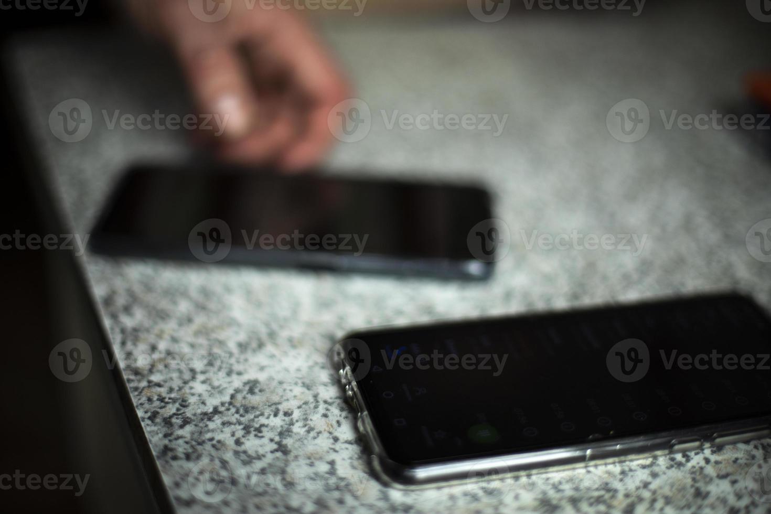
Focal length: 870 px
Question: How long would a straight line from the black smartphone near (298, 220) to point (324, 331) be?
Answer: 5.1 centimeters

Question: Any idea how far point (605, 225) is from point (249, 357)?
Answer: 15.7 centimeters

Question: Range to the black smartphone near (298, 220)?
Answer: 32.7 centimeters

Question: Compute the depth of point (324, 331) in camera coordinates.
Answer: 29.7 centimeters

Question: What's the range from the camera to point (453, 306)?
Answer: 30.8 centimeters

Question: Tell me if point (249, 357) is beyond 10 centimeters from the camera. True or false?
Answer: true

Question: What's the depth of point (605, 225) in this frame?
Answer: 35.4 centimeters

